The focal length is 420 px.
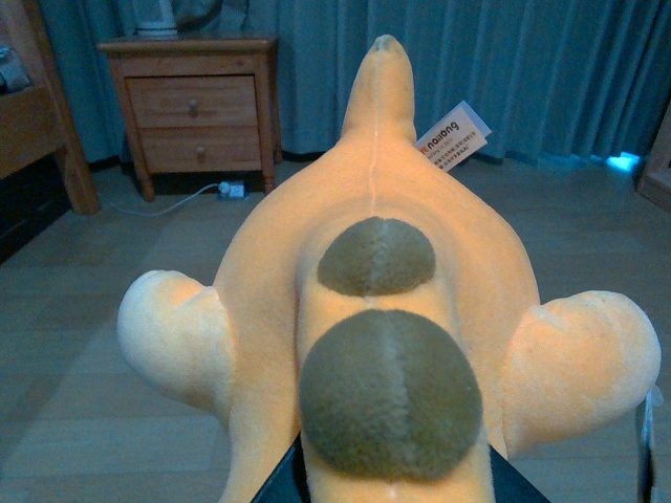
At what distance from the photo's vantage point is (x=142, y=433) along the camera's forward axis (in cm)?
70.2

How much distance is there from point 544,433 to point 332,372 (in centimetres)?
8.6

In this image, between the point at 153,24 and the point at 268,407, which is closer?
the point at 268,407

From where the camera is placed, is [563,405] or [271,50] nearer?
[563,405]

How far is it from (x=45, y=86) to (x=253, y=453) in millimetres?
1449

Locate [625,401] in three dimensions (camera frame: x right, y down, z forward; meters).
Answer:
(0.079, 0.040, 0.112)

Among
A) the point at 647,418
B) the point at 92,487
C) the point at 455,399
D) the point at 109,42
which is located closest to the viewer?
the point at 455,399

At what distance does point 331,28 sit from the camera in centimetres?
151.2

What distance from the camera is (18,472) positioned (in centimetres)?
65.5

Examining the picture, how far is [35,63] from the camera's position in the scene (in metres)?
1.146

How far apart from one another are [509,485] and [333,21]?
1687 millimetres

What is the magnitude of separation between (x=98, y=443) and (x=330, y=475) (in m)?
0.795

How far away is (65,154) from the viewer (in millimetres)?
1273

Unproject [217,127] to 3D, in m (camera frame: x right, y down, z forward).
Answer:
(-0.381, -0.415, 1.341)

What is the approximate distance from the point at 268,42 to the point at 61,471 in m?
1.161

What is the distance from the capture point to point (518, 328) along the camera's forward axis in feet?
0.395

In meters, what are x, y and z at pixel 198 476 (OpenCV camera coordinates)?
(-0.212, 0.342, 0.641)

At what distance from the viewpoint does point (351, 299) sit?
7.1cm

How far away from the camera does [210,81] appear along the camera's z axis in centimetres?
126.6

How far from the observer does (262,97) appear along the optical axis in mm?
1297

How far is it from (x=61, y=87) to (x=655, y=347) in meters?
1.510

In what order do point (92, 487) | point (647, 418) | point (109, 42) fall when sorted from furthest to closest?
point (109, 42), point (92, 487), point (647, 418)
